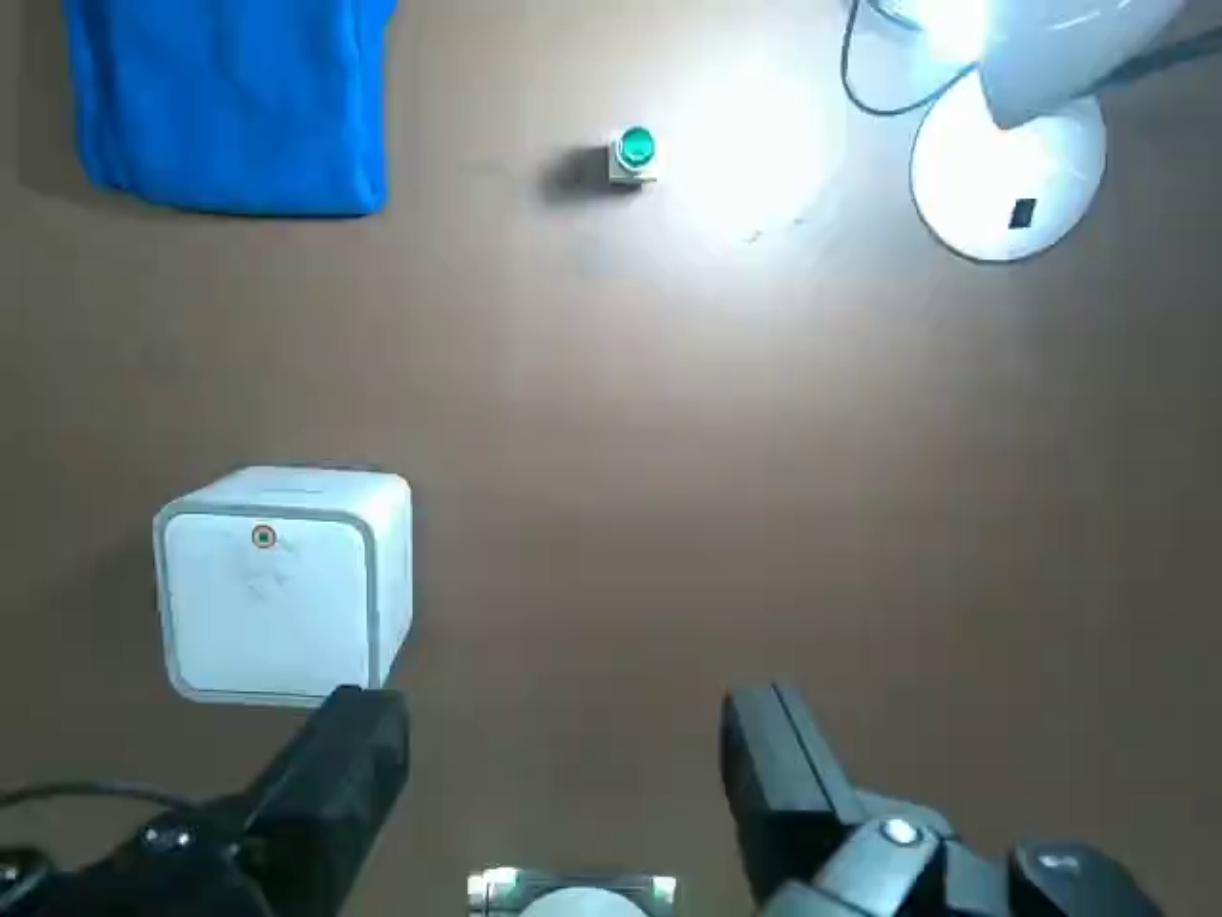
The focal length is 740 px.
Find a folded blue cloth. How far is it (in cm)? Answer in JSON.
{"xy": [231, 98], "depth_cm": 49.8}
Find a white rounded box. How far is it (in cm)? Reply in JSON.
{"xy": [289, 585], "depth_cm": 50.1}
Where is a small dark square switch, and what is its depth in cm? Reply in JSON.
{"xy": [1020, 213], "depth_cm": 52.7}
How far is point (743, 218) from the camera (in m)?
0.56
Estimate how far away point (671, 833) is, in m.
0.70
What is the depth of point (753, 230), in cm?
55.7
